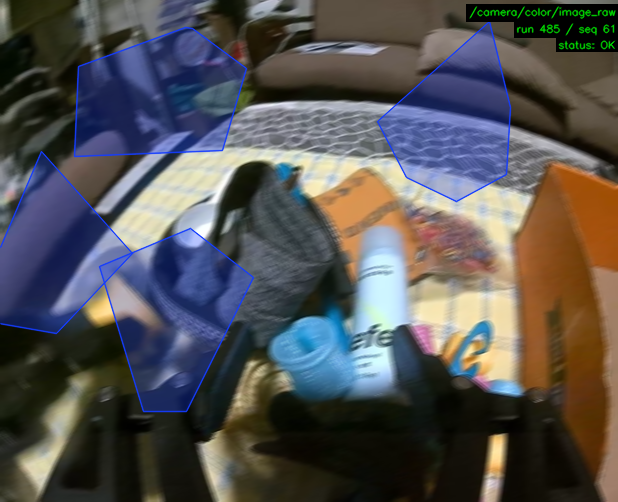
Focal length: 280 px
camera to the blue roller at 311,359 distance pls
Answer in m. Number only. 0.105
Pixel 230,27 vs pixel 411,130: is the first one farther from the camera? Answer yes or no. Yes
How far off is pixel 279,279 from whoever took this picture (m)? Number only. 0.112
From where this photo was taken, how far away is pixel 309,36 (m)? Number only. 1.124
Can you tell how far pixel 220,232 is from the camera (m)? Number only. 0.150
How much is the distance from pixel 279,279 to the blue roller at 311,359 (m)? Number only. 0.035
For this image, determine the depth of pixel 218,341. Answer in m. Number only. 0.135
